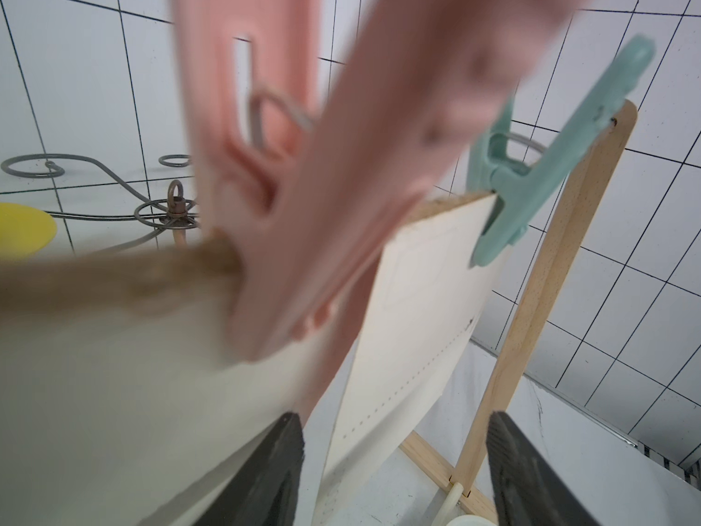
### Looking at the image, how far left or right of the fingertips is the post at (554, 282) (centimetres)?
right by 14.2

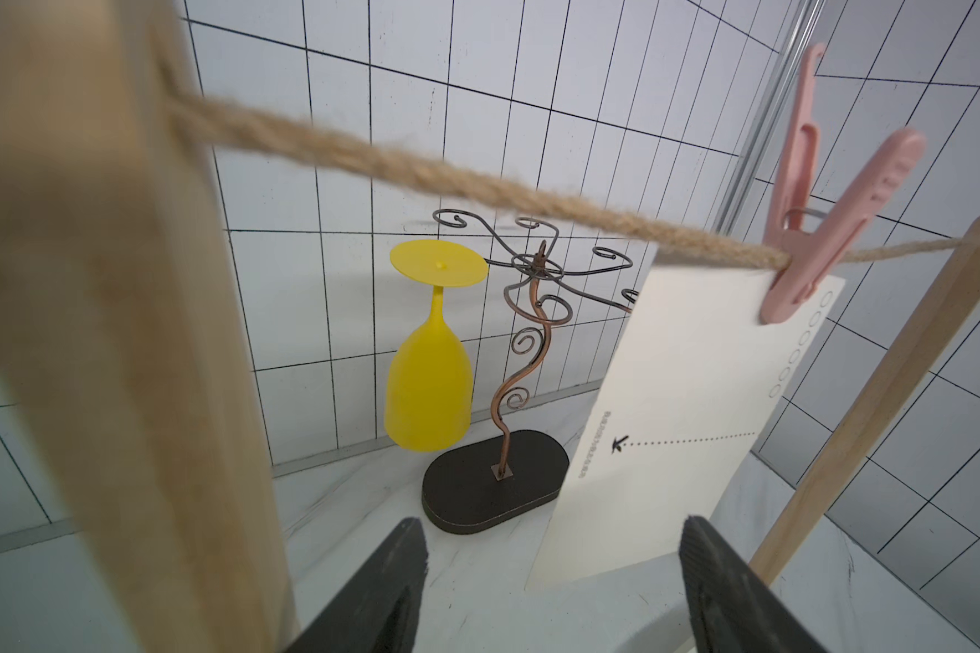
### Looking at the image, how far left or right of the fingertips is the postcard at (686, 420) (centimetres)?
right by 5.8

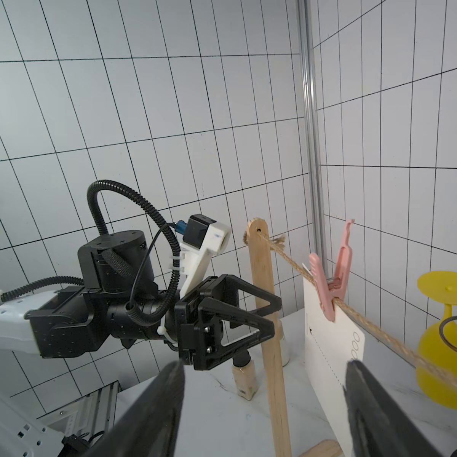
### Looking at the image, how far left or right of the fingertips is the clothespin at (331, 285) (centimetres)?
right by 5.3

